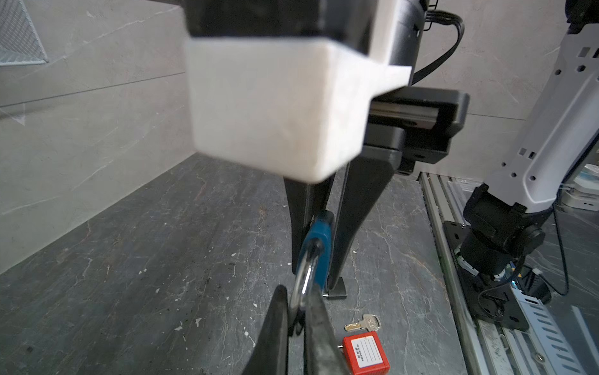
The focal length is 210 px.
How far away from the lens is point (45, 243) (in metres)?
0.409

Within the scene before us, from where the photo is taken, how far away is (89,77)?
1.402 feet

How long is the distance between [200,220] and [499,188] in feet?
1.743

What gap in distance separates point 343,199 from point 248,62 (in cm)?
8.2

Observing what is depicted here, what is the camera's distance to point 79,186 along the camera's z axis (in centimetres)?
45.2

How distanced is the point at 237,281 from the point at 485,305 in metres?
0.385

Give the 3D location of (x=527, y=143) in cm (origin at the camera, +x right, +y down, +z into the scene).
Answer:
(28.9, -5.2, 27.4)

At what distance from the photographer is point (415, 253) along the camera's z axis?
16.58 inches

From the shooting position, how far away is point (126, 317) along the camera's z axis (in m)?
0.312

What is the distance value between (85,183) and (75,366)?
0.346 m

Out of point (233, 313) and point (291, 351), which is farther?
point (233, 313)

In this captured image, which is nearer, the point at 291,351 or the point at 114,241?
the point at 291,351

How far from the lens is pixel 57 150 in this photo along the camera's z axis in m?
0.409

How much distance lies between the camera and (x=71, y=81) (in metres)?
0.401

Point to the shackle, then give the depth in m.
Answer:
(304, 275), 0.087 m

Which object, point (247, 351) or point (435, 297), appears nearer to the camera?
point (247, 351)

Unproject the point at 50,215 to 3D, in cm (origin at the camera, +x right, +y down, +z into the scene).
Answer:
(-48.8, 5.1, 41.8)

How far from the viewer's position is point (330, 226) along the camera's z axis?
0.390 ft
